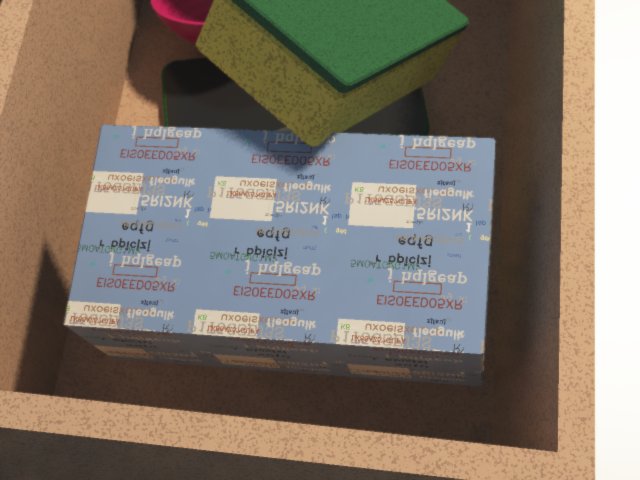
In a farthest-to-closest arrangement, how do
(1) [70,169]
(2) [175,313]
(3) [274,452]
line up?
(1) [70,169] → (2) [175,313] → (3) [274,452]

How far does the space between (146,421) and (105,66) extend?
275 millimetres

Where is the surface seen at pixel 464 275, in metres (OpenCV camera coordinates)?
(0.059, 0.015, 0.429)

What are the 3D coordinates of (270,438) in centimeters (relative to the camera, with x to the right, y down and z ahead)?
(-1.8, 7.2, 37.9)

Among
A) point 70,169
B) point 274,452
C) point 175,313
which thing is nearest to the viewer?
point 274,452

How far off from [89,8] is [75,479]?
0.805 ft

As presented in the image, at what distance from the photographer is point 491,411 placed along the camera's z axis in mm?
556

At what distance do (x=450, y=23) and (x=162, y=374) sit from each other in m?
0.237

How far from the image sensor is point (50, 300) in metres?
0.535

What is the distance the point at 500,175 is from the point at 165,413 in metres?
0.302

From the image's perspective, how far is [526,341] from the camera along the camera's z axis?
1.546ft

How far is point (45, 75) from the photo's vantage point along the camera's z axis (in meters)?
0.490

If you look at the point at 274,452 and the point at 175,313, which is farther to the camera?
the point at 175,313

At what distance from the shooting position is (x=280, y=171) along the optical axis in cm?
45.6

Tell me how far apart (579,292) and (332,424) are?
7.52 inches

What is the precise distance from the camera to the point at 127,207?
46.1cm

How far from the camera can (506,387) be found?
51.7 centimetres

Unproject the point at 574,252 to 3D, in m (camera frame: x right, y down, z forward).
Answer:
(0.100, 0.005, 0.412)

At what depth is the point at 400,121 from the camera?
62.2 cm

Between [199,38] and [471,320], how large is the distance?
0.173 meters

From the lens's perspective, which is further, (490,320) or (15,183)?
(490,320)

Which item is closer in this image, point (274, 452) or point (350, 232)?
point (274, 452)

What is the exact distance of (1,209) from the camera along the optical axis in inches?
17.69
